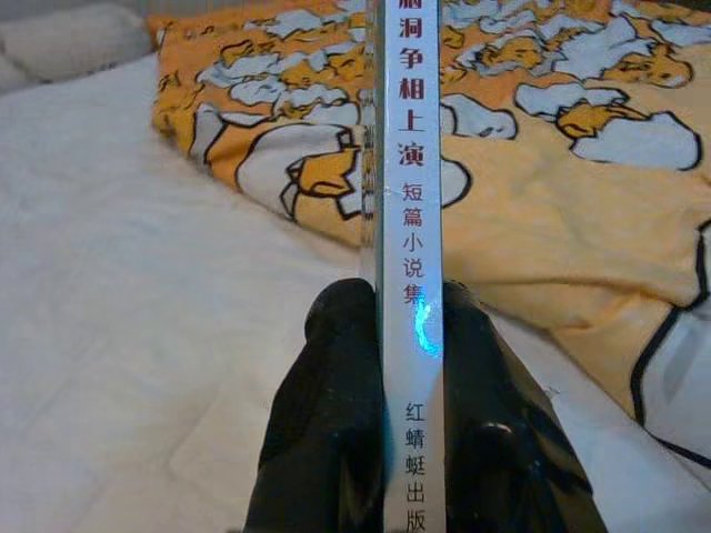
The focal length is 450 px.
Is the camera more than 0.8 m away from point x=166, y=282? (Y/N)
N
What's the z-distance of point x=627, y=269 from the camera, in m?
around 0.282 m
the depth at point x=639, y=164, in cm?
around 44.8 cm
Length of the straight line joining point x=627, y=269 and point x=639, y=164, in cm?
around 22.5 cm
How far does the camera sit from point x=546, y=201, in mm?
around 392 mm
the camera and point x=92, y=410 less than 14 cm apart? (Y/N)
N
